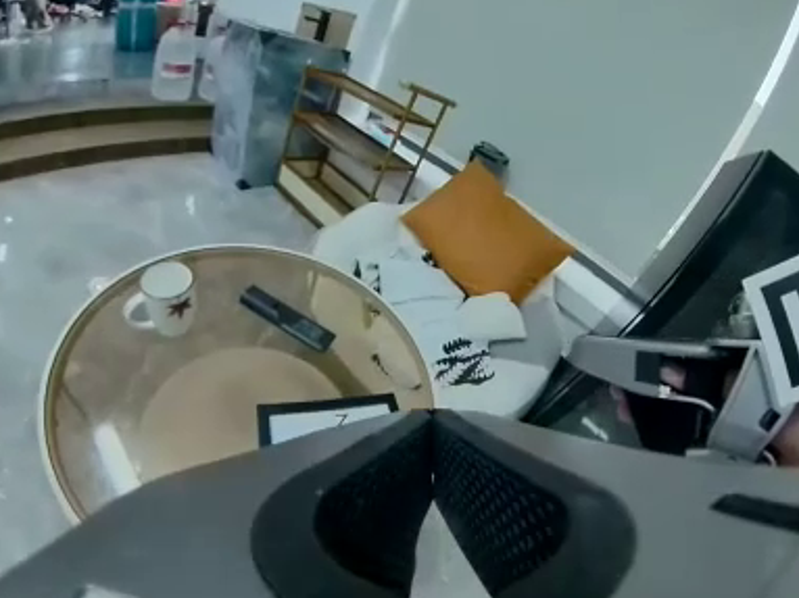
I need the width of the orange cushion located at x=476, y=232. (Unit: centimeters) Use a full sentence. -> The real-world width of the orange cushion located at x=476, y=232 is close to 36.2 centimeters.
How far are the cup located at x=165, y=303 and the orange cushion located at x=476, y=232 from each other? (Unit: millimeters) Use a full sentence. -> The segment joining the cup located at x=165, y=303 and the orange cushion located at x=476, y=232 has a length of 949 millimeters.
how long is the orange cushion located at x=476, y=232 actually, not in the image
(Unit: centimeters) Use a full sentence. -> The estimated length of the orange cushion located at x=476, y=232 is 51.1 centimeters.
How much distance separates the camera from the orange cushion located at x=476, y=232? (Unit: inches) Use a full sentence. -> The orange cushion located at x=476, y=232 sits 44.0 inches from the camera.
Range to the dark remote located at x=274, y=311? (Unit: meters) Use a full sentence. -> Relative to the camera, the dark remote located at x=274, y=311 sits at a depth of 0.496 meters.
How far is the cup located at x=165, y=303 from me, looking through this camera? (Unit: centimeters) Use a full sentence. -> The z-distance from the camera to the cup located at x=165, y=303 is 34.6 centimeters.
